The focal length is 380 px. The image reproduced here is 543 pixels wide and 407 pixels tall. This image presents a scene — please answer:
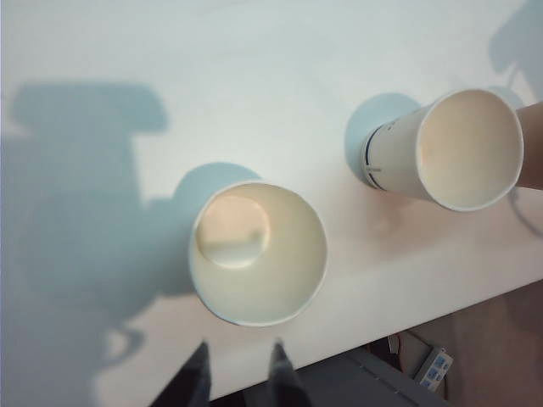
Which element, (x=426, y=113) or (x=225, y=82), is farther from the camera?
(x=225, y=82)

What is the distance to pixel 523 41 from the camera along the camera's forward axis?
0.329m

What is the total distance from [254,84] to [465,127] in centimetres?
14.2

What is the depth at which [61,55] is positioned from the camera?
0.766 feet

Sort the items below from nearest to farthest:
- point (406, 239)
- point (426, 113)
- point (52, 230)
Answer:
point (426, 113) → point (52, 230) → point (406, 239)

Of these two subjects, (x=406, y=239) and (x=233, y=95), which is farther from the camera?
(x=406, y=239)

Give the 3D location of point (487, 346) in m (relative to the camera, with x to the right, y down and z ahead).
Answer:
(0.681, 0.464, 1.263)

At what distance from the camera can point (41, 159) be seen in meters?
0.235

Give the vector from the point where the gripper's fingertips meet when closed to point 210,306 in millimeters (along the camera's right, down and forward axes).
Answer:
(-23, 11, 88)

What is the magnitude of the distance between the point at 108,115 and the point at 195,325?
0.150 meters

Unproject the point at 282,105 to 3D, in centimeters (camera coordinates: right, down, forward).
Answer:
(0.2, -7.0, 27.4)

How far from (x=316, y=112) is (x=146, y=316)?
0.185 meters

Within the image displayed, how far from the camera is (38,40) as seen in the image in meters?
0.229

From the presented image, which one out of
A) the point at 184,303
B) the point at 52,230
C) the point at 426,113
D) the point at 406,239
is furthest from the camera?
the point at 406,239

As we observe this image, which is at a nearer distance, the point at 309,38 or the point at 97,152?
the point at 97,152

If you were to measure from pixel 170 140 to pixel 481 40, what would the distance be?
10.32 inches

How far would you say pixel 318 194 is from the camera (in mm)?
286

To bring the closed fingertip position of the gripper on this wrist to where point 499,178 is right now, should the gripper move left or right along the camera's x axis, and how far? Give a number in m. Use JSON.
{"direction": "right", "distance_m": 0.143}

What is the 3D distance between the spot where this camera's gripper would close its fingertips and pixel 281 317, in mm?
101

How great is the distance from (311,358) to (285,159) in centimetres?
15.2

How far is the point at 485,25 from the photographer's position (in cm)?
31.7

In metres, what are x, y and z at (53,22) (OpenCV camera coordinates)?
(-0.135, -0.109, 0.231)

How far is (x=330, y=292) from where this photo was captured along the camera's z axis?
295mm

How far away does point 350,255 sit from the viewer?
29.7cm

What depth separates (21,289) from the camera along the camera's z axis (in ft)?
0.775

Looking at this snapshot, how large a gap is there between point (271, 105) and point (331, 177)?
0.225 ft

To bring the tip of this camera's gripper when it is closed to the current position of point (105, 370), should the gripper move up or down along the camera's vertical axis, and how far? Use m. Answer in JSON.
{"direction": "down", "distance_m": 0.070}
